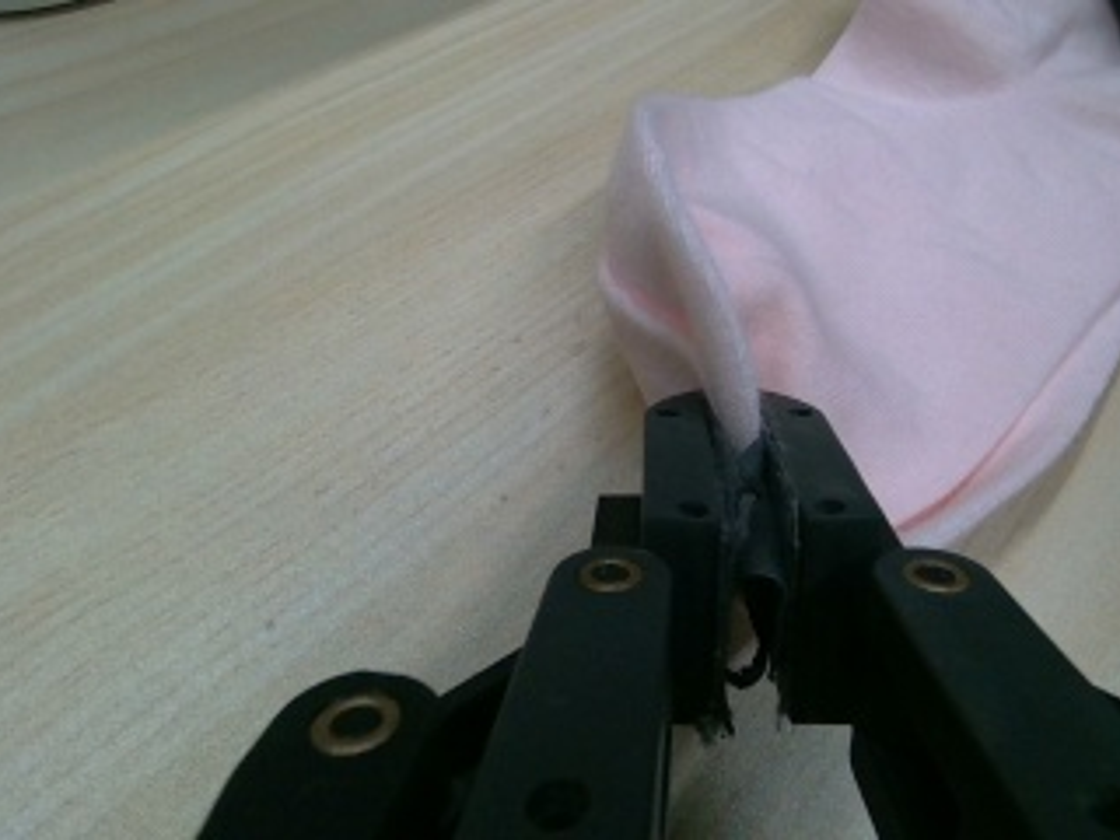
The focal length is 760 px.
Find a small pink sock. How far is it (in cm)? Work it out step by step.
Location: (904, 225)
Edge pixels: (735, 98), (1110, 367)
Size in pixels = sqrt((1110 - 735)^2 + (367 - 98)^2) = 462 px
Real size: about 8.7 cm
Distance = focal length * real size / size in pixels = 760 * 8.7 / 462 = 14.3 cm
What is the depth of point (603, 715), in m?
0.051
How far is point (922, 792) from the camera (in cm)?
6.2
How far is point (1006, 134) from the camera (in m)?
0.164
